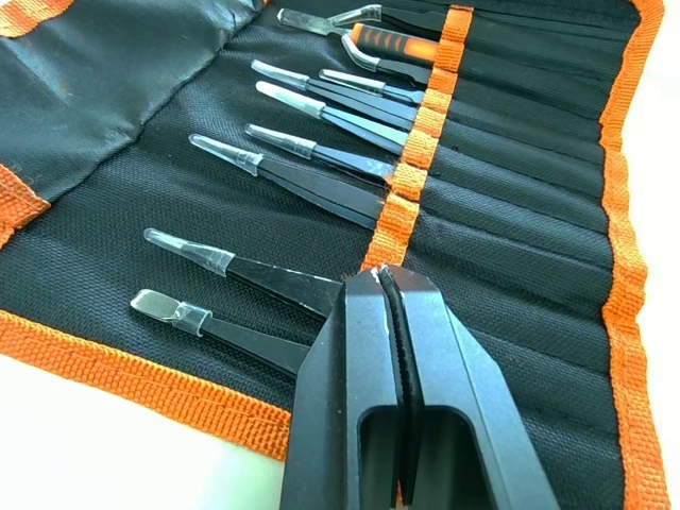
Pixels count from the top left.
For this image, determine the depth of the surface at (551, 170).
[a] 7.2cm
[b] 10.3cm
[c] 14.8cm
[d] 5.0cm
c

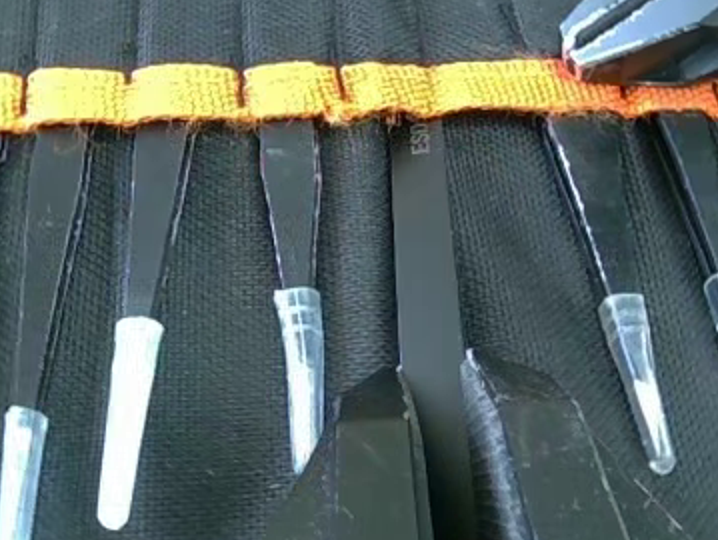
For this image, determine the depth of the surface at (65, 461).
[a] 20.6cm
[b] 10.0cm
b

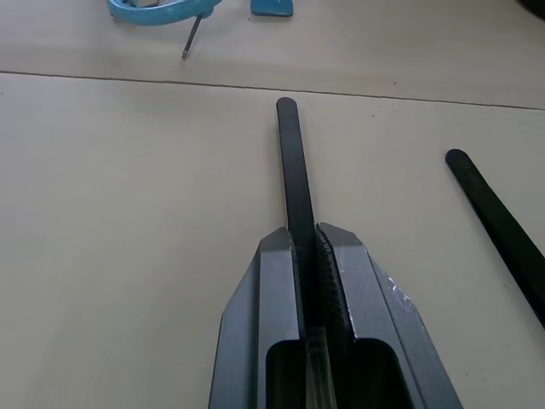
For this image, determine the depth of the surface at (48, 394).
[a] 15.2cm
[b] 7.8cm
b

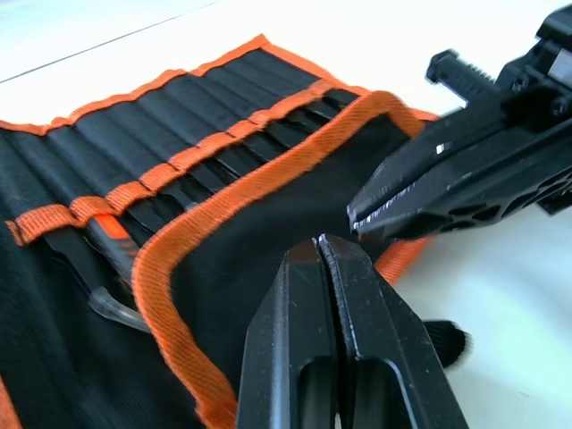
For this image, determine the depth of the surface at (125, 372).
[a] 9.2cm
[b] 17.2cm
a

